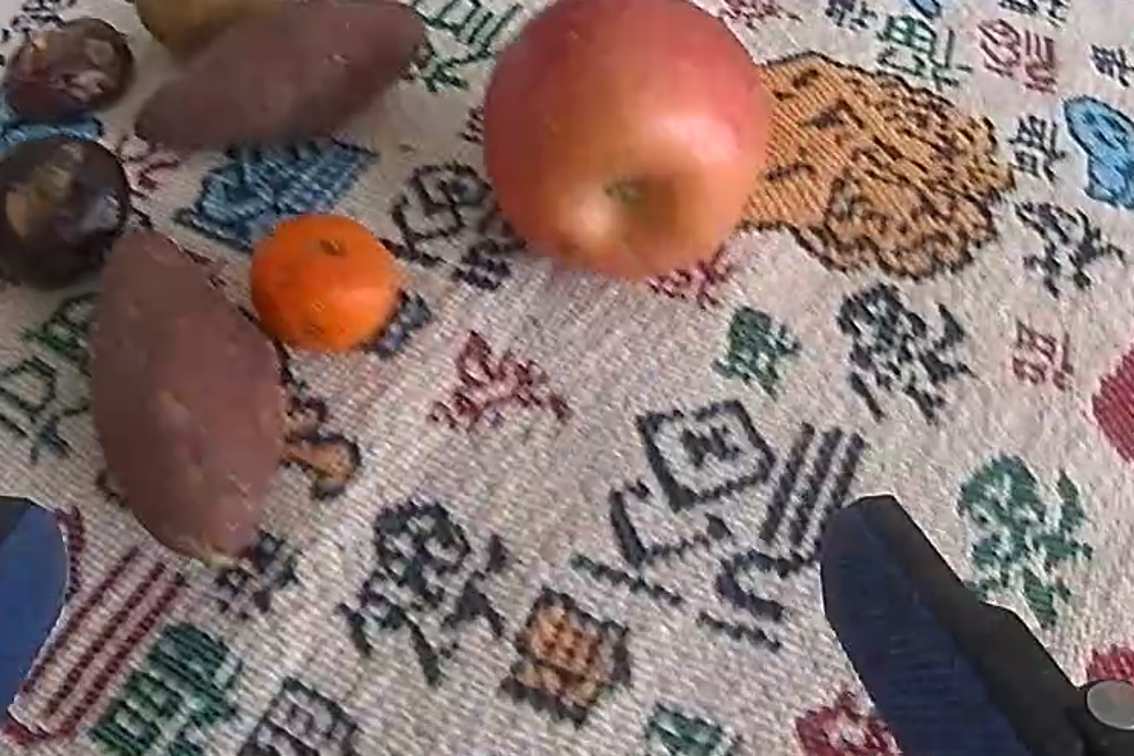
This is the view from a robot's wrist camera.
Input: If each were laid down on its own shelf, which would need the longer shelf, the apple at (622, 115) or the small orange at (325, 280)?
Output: the apple
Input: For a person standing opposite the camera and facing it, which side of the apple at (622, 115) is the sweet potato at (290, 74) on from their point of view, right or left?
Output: right
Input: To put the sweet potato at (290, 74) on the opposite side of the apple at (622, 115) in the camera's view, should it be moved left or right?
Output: right
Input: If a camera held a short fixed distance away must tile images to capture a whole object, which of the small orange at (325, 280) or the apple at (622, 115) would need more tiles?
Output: the apple
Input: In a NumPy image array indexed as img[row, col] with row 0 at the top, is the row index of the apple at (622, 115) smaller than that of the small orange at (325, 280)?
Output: yes
